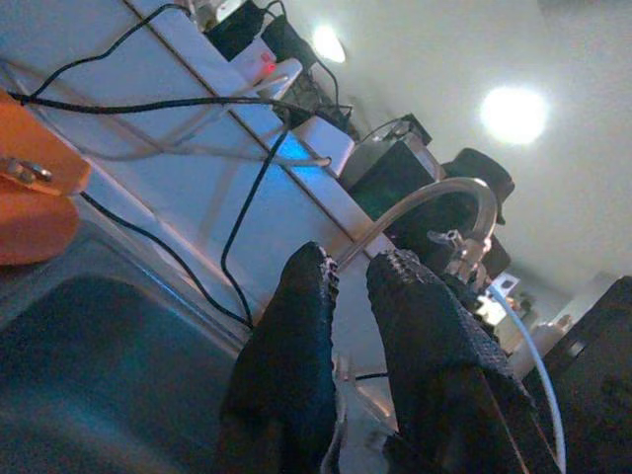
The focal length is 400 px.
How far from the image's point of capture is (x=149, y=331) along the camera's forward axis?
0.447m

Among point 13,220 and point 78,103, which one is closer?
point 13,220

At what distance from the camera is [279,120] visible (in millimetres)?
508

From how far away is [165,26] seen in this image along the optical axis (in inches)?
17.64

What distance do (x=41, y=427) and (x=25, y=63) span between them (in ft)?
1.260

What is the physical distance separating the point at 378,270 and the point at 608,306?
0.646 m

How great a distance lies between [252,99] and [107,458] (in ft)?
1.444

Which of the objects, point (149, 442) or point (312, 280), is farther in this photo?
point (149, 442)

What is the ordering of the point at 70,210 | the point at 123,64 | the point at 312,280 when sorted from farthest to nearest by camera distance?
the point at 123,64
the point at 70,210
the point at 312,280

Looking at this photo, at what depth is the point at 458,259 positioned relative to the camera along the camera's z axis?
371 millimetres

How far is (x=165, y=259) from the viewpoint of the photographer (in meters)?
0.525

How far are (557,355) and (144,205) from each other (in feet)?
2.055

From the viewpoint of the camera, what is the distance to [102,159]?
49.1 centimetres

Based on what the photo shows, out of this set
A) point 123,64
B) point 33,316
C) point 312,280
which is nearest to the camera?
point 312,280

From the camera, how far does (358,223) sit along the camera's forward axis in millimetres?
573

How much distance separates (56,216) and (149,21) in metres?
0.245

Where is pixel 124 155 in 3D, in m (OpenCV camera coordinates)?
(-0.241, -0.103, 0.495)

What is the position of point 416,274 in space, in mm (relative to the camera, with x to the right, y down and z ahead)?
(21, 8, 84)

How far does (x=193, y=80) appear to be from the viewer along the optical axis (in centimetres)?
48.2

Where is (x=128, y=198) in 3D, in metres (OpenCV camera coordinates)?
(-0.241, -0.049, 0.504)

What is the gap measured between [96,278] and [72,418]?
0.553ft

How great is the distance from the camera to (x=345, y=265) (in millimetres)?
546

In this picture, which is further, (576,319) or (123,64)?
(576,319)
